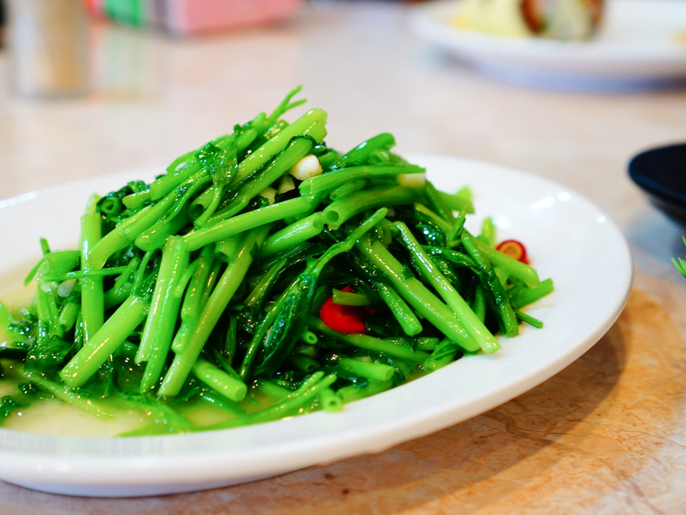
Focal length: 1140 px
the sliced red chili @ (x=344, y=316) width, estimated (millimetres): 14
the stir-fried green vegetable @ (x=257, y=286) camera distance (millimetres): 381
the sliced red chili @ (x=344, y=316) z-depth (millimetres): 377
